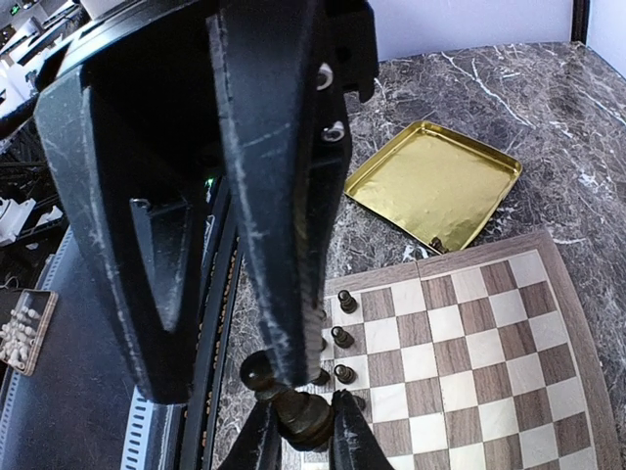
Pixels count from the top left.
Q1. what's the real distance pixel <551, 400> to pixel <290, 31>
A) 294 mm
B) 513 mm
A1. A

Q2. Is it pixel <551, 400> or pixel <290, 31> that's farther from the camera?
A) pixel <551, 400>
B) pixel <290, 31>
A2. A

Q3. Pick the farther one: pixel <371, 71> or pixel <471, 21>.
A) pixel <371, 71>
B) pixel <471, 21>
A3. B

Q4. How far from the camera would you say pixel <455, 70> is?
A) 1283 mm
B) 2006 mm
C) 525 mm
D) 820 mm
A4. C

